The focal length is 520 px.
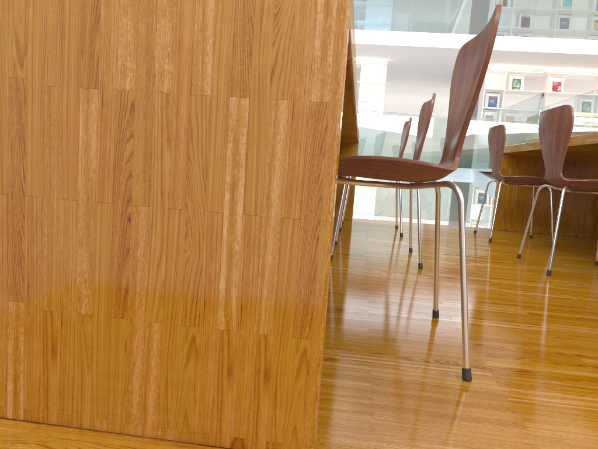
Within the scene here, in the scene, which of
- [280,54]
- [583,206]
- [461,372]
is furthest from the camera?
[583,206]

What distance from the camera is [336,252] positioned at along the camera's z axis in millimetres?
2309

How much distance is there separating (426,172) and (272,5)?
485 millimetres

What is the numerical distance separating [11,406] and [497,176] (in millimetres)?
3015

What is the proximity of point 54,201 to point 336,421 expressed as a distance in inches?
20.0

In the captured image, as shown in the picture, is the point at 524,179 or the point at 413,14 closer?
the point at 524,179

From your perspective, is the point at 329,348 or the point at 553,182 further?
the point at 553,182

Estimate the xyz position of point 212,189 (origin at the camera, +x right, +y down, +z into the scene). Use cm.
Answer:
(-11, -4, 65)

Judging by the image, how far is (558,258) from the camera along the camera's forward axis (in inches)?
102

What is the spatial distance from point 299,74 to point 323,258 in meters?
0.22

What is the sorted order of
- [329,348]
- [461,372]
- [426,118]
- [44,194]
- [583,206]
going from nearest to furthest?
[44,194], [461,372], [329,348], [426,118], [583,206]

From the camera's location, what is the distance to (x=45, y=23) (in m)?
0.65

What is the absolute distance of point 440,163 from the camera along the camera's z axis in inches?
47.5

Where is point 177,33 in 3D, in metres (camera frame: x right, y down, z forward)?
(-0.15, -0.23, 0.63)

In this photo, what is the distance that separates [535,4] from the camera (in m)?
7.98

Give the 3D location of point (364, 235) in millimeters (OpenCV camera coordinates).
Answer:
(373, 65, 2939)

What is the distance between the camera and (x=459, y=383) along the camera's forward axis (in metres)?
0.95

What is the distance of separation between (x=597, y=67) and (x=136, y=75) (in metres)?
9.91

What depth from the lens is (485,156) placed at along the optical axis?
12.5ft

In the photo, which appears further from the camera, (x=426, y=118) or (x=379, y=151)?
(x=379, y=151)

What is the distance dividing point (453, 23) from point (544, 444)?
27.7 feet

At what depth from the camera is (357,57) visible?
9.24 metres

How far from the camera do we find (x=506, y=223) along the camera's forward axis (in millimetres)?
3793
